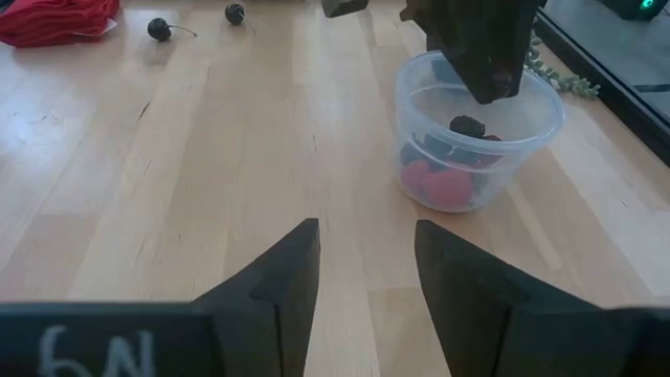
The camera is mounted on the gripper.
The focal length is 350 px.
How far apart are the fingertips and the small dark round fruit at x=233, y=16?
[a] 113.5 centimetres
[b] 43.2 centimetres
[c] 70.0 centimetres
[b]

